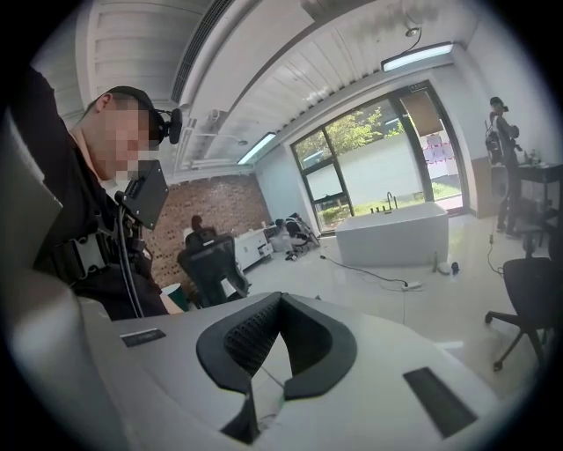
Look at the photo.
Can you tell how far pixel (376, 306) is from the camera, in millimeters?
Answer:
Approximately 1448 mm.
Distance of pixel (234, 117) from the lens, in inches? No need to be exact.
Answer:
Somewhere near 124 in.
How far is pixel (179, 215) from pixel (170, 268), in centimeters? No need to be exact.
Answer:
~187 cm
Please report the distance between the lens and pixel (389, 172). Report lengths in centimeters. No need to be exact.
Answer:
Roughly 339 cm from the viewpoint.
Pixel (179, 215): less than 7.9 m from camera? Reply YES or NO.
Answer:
YES
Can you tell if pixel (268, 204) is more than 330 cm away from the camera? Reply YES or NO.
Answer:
YES
